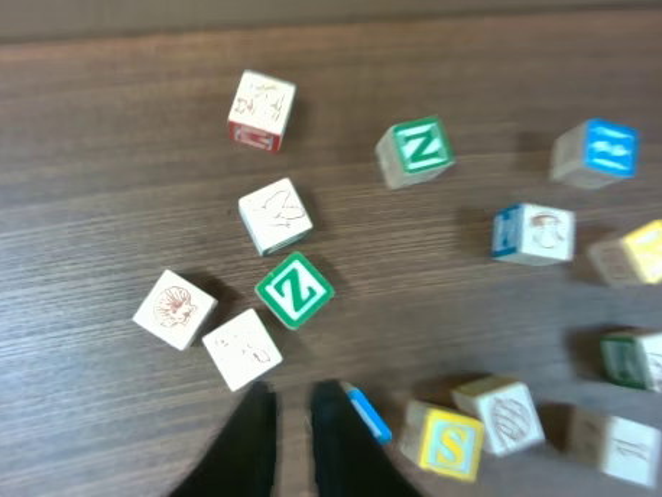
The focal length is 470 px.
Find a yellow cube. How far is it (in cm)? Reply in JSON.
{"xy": [638, 259], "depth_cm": 26.0}
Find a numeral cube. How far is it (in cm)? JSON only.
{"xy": [596, 149], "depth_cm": 26.7}
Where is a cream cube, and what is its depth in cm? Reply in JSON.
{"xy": [172, 314], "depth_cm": 23.2}
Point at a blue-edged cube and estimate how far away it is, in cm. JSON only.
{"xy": [535, 228], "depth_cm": 25.8}
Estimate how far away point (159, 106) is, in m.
0.281
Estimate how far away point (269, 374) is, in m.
0.261
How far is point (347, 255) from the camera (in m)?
0.277
